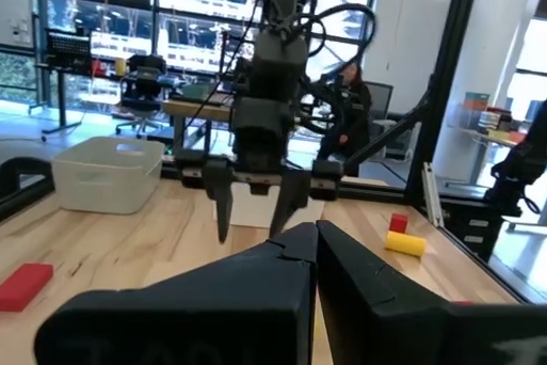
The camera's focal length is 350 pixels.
Question: Relative to the hand, does the red block @ column 12, row 296 fall on the left or right? Use a full sentence.
Answer: To bring the tool in line with the red block @ column 12, row 296, nudge it left.

Question: Forward gap along the gripper's axis between gripper tips and the red block @ column 12, row 296 in metres? Use a full sentence.
Answer: The gripper's remaining advance to be level with the red block @ column 12, row 296 is 0.179 m.

